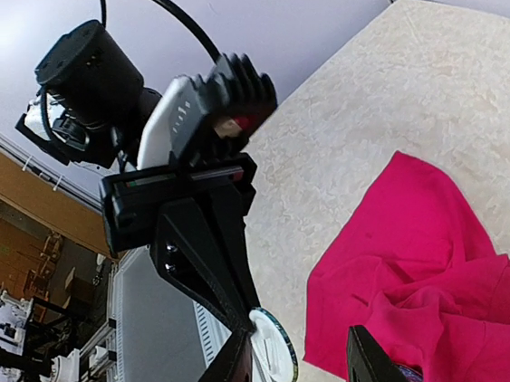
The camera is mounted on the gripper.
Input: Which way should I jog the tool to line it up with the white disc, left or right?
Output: left
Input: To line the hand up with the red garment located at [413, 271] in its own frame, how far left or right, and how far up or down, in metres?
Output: right by 0.146, then down by 0.155
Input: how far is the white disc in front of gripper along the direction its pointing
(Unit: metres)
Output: 0.024
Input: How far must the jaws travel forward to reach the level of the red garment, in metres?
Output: 0.202
